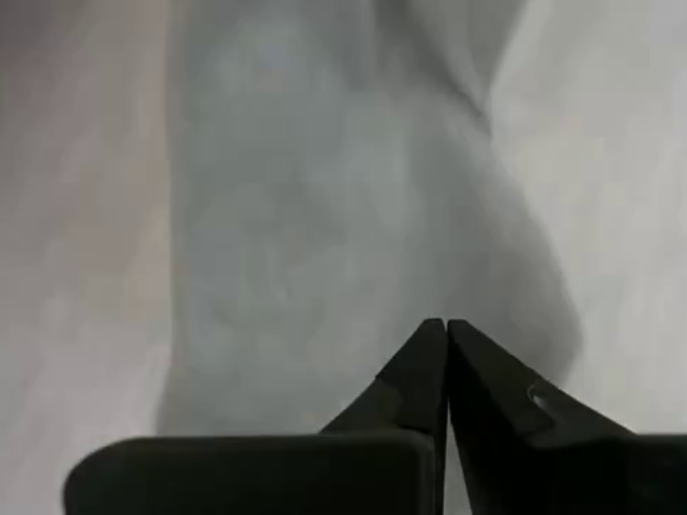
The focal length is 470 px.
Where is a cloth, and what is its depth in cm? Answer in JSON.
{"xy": [341, 215], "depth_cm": 18.1}
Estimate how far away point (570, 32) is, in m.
0.22
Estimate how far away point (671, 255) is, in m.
0.18
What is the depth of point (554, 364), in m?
0.17
